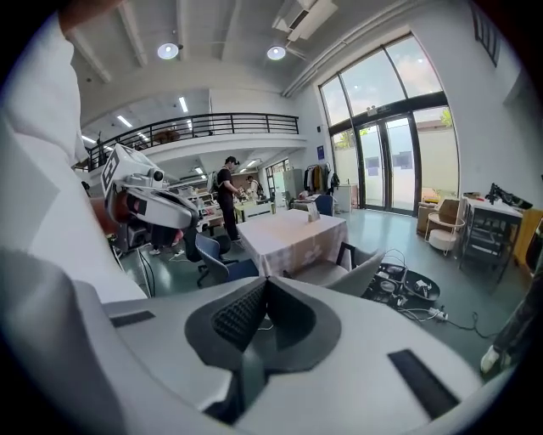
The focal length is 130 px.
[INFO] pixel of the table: [298, 233]
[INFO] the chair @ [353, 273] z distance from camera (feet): 1.3
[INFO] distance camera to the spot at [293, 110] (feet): 14.8
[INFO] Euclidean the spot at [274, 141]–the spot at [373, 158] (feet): 10.3
